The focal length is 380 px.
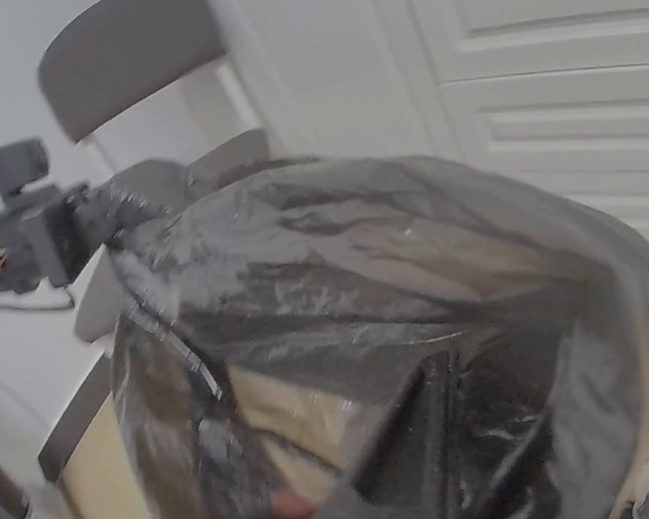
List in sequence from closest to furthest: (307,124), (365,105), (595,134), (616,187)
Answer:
(595,134) → (616,187) → (365,105) → (307,124)

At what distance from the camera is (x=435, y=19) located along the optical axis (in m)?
0.43

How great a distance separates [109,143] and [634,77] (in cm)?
108.9

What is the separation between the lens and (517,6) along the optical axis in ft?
1.15

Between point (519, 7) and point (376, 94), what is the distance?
0.30m

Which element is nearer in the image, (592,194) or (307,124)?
(592,194)

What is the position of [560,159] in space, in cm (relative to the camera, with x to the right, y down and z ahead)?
(36.2, -14.6, 50.1)

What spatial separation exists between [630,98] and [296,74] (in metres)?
0.58

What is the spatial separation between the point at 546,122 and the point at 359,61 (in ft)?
1.05

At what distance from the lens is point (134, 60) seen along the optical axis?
0.68m

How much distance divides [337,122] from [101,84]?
48.3cm

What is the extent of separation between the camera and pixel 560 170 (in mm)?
518

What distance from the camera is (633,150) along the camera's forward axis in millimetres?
409

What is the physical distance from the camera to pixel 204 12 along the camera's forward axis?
646 mm

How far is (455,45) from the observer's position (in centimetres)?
44.8

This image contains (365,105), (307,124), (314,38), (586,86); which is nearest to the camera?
(586,86)

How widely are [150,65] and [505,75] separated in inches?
25.87

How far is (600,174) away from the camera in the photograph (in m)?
0.48

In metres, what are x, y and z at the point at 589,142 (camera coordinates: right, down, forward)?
(0.380, -0.158, 0.443)

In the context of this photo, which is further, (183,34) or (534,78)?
(183,34)

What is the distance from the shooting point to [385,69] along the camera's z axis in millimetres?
556

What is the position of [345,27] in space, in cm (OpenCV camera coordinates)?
(1.5, -35.6, 53.1)

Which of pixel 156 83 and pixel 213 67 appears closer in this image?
pixel 156 83
